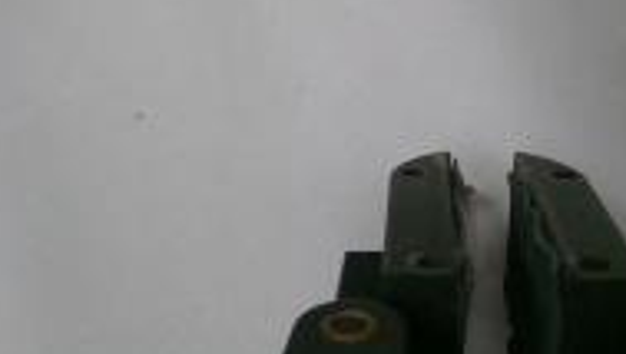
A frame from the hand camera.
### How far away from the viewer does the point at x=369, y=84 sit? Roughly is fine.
13 cm

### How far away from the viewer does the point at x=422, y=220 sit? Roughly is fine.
8 cm

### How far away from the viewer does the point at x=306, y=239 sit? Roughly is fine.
12 cm

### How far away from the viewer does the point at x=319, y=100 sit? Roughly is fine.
13 cm

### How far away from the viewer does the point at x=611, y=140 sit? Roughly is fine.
11 cm

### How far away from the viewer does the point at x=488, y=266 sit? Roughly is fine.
10 cm

